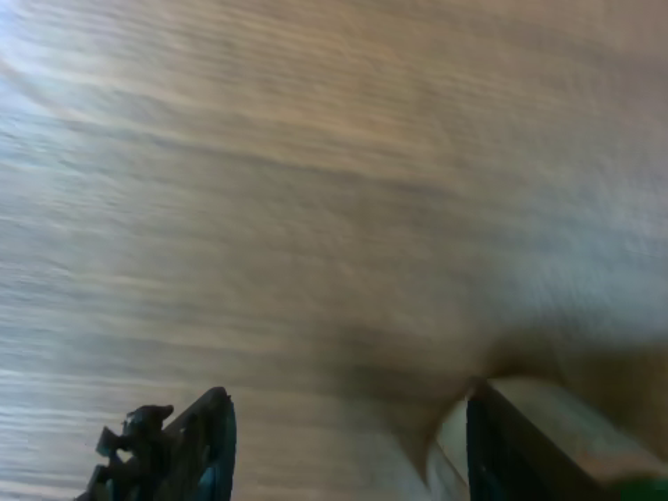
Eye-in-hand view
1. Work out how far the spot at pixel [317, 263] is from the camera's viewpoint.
Approximately 6.0 in.
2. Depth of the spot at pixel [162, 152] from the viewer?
It's roughly 5.5 in from the lens.
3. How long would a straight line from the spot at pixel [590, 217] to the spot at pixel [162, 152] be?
Close to 5.9 in.
